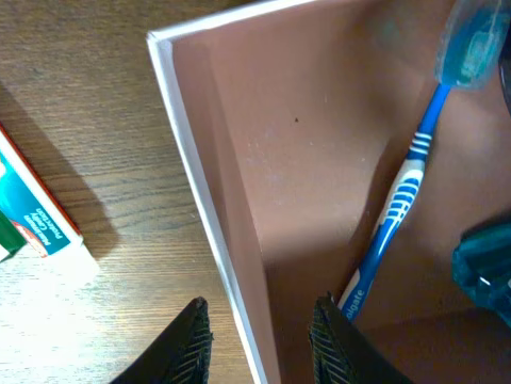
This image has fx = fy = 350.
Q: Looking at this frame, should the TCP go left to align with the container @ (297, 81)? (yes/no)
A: No
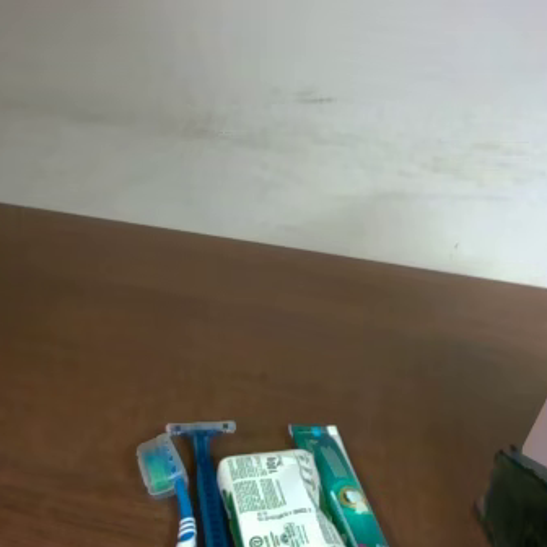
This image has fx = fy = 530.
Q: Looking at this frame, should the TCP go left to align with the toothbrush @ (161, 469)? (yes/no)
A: Yes
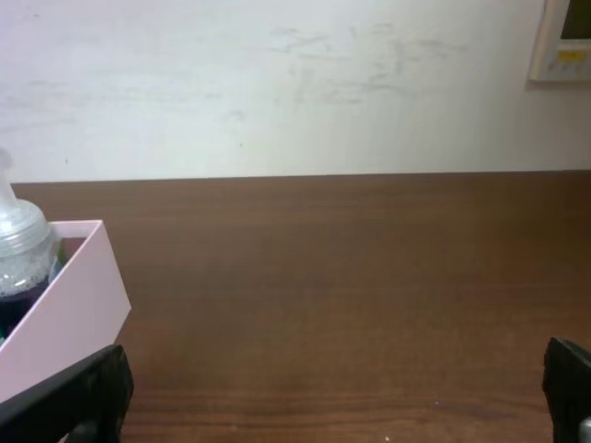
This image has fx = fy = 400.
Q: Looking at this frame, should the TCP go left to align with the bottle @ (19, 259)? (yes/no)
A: Yes
